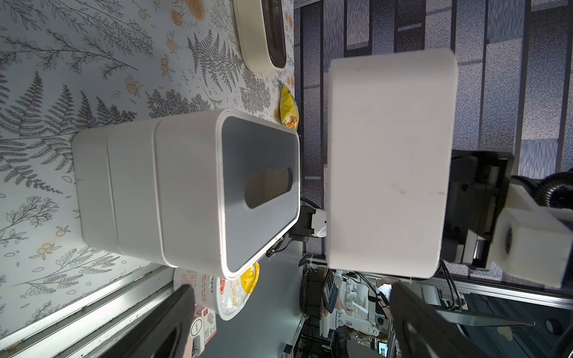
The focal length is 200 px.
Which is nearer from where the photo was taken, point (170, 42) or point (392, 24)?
point (170, 42)

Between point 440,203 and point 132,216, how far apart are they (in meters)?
0.221

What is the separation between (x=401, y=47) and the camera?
712 mm

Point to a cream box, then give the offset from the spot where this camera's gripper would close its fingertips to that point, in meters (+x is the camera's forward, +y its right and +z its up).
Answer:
[257, 34], offset (0.329, -0.066, 0.333)

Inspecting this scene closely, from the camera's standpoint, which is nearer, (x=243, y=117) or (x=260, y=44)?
(x=243, y=117)

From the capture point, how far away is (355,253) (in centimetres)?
11.4

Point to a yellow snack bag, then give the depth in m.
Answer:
(288,108), 0.634 m

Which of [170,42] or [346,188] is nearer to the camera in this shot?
[346,188]

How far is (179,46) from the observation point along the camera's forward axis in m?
0.308

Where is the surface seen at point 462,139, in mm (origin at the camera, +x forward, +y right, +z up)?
(666, 571, 120)

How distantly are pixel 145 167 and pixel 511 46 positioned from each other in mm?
975

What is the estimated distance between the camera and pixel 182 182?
146 mm

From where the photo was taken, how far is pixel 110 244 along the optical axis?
0.190m

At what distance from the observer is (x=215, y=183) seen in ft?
0.440

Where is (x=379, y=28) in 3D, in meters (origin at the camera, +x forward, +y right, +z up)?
(0.733, 0.329, 0.508)

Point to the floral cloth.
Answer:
(78, 62)

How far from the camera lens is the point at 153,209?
159 millimetres

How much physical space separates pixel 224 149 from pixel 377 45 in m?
0.830

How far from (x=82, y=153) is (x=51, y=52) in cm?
8.9

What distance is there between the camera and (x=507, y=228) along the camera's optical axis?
12.0 centimetres
